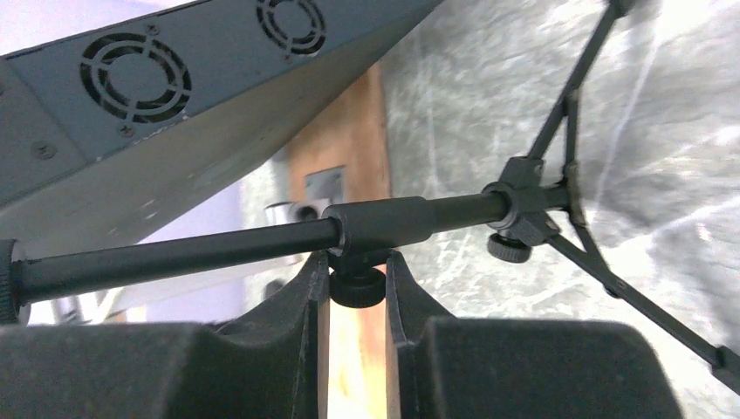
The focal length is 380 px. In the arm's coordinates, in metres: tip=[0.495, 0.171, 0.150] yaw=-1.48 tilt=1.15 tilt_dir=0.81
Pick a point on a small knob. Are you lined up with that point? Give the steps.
Small knob: at (507, 249)
Going straight down, the gripper lands at: (501, 233)
Error right in the image ~ 0.004 m
Error up in the image ~ -0.007 m
Image right, in the arm's axes = (cos(yaw), sin(yaw)) = (cos(-1.48), sin(-1.48)) = (0.091, -0.996)
Image up, in the arm's axes = (-sin(yaw), cos(yaw)) = (0.996, 0.091)
Move = error right * image right + error up * image up = 0.004 * (0.091, -0.996) + (-0.007) * (0.996, 0.091) = (-0.007, -0.005) m
Goal = tip + move = (0.495, 0.171) + (-0.007, -0.005) = (0.488, 0.166) m
Length of the move = sqrt((-0.007)**2 + (-0.005)**2) = 0.009 m
Lined up (within 0.02 m)? 0.009 < 0.02, so yes
